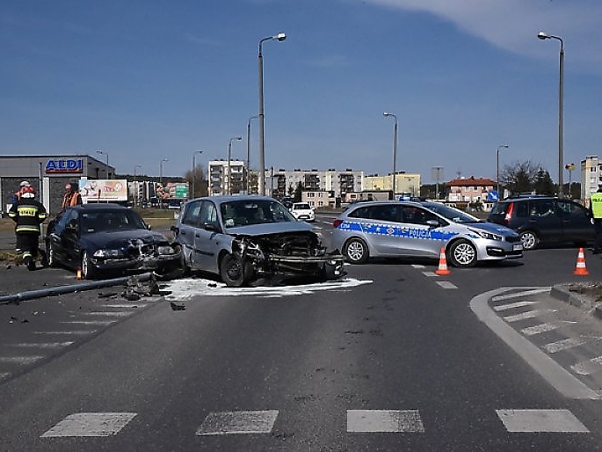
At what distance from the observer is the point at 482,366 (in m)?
6.94

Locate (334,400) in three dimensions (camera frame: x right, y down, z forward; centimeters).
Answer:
(28, 144, 579)

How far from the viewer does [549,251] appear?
21.6m

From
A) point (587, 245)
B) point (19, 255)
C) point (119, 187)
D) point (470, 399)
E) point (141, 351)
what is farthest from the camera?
point (119, 187)

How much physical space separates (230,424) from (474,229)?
40.3 ft

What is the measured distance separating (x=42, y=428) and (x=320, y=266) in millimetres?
8311

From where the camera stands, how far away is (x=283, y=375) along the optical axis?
21.8ft

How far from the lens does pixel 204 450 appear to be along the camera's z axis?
4.67m

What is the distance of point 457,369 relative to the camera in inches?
267

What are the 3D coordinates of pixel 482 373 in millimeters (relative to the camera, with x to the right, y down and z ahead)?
(1730, 1400, 6667)

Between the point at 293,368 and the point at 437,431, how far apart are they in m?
2.14

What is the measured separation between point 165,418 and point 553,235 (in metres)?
18.6

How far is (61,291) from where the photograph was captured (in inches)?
478

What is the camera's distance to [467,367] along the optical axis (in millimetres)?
6898

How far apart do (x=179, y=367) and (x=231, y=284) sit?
6.00 metres

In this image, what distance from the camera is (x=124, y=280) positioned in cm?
1360

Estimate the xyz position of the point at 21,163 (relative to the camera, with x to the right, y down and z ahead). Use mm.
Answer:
(-31558, -7094, 79066)

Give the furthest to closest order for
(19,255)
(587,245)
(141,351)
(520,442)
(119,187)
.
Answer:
1. (119,187)
2. (587,245)
3. (19,255)
4. (141,351)
5. (520,442)

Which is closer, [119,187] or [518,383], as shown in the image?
[518,383]

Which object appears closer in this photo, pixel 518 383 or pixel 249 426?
pixel 249 426

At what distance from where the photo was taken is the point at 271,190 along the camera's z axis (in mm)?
35091

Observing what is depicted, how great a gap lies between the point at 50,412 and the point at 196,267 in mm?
8711
